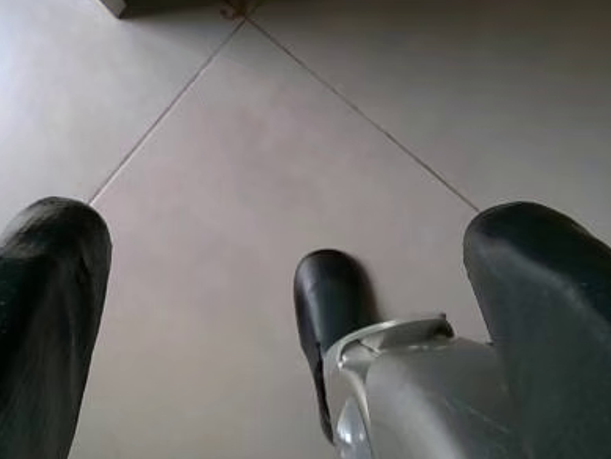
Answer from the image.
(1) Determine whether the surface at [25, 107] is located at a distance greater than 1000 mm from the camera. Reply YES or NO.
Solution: NO
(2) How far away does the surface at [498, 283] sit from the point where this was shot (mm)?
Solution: Approx. 93 mm
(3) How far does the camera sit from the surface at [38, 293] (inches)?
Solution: Approx. 3 in
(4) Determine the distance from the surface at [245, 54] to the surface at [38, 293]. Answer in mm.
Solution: Approx. 620 mm
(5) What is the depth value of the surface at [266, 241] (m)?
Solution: Approx. 0.66 m
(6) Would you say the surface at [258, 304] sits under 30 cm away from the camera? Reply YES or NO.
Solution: NO
